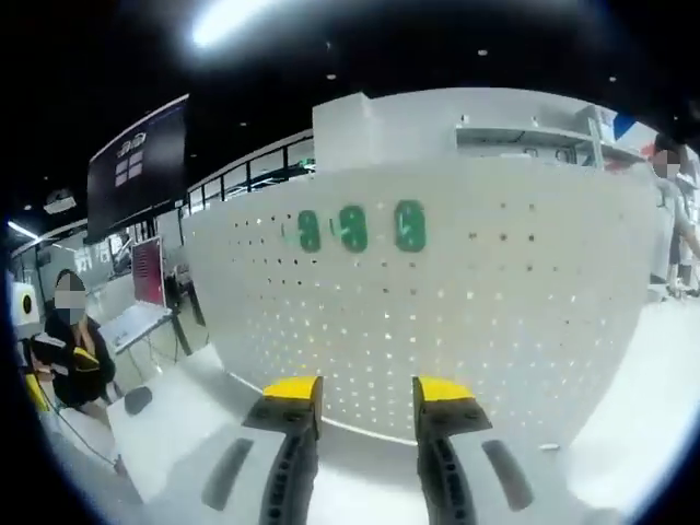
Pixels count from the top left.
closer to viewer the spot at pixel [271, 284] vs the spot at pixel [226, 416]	the spot at pixel [271, 284]
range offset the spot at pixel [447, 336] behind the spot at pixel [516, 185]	59 millimetres
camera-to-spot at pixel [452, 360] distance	207 millimetres
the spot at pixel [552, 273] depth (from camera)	148 millimetres
